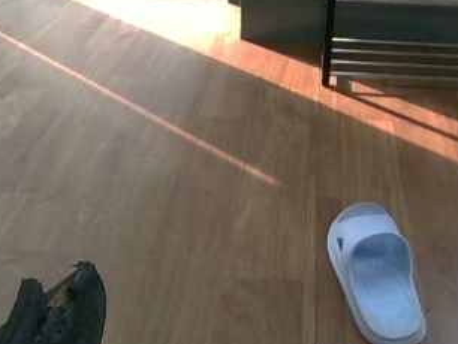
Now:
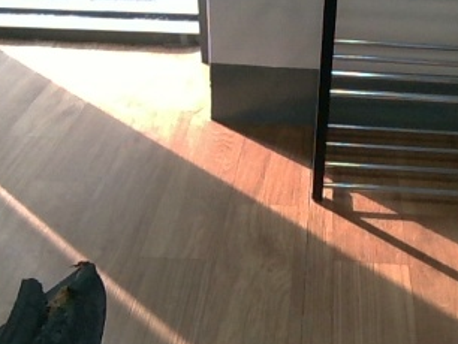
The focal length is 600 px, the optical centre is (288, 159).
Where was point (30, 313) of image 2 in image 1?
on the gripper
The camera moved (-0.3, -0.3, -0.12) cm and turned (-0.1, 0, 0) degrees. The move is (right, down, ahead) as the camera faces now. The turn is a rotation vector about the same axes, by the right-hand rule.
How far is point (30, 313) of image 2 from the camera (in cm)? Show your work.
In image 1: it moves with the camera, so can't triangulate
Depth by eye ≈ 8.2 cm
